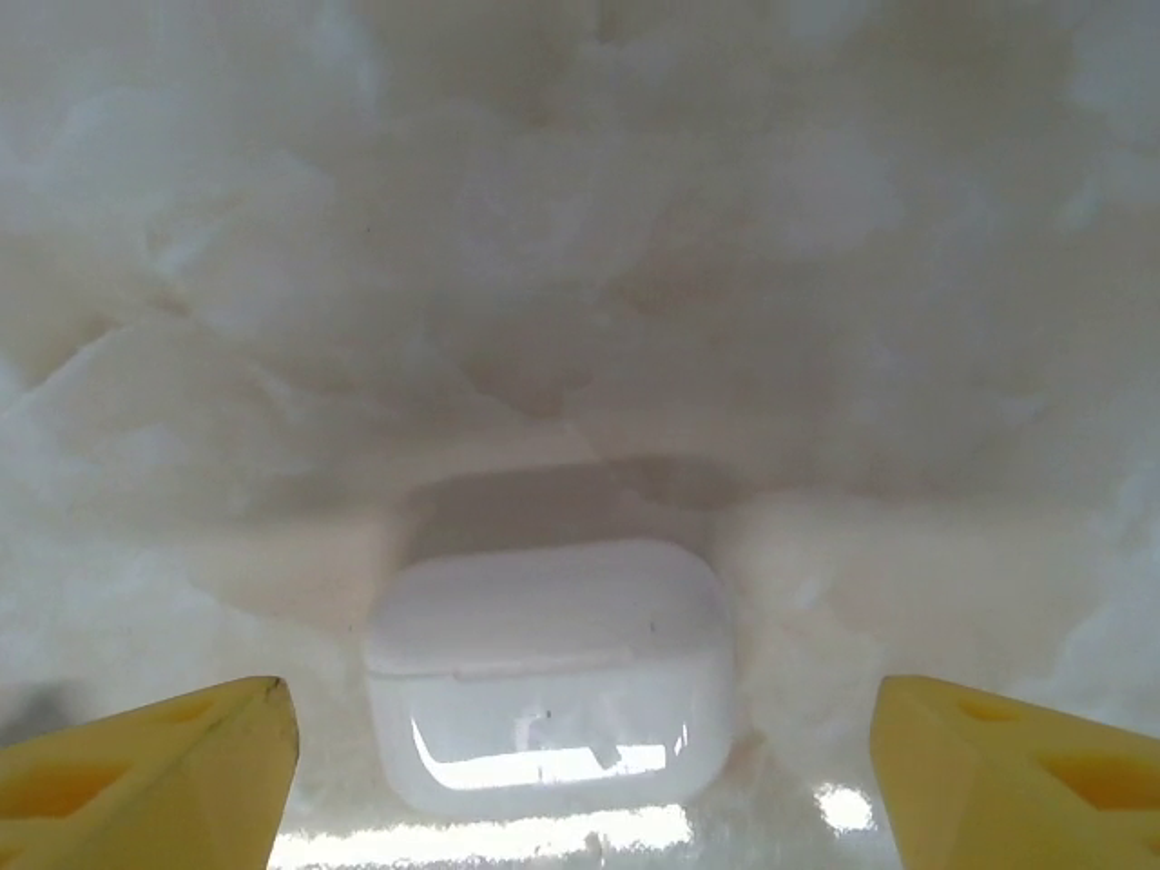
**How much jaw opening does the pebble-shaped white charging case at x=553, y=667 require? Reply in plain English.**
The real-world width of the pebble-shaped white charging case at x=553, y=667 is close to 2.3 in.

**What's the spatial distance between the pebble-shaped white charging case at x=553, y=667 and the marbled worktop at x=580, y=218? Reply in plain English.**
Straight-line distance, the pebble-shaped white charging case at x=553, y=667 to the marbled worktop at x=580, y=218: 2.9 in.

